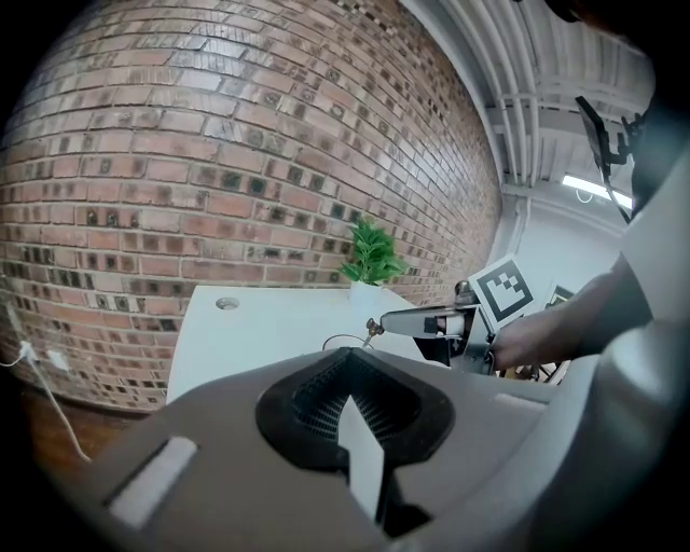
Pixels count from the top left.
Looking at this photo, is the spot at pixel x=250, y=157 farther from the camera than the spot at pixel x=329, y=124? nope
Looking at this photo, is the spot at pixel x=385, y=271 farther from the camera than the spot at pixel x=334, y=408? yep
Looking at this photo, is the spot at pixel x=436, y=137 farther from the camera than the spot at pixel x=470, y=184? nope
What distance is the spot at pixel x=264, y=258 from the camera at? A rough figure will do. 0.45 meters
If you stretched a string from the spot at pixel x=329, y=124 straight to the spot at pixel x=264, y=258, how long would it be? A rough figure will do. 0.45 meters
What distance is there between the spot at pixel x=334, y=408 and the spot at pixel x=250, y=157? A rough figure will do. 0.50 meters
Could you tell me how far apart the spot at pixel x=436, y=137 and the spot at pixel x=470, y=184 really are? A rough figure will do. 0.68 meters
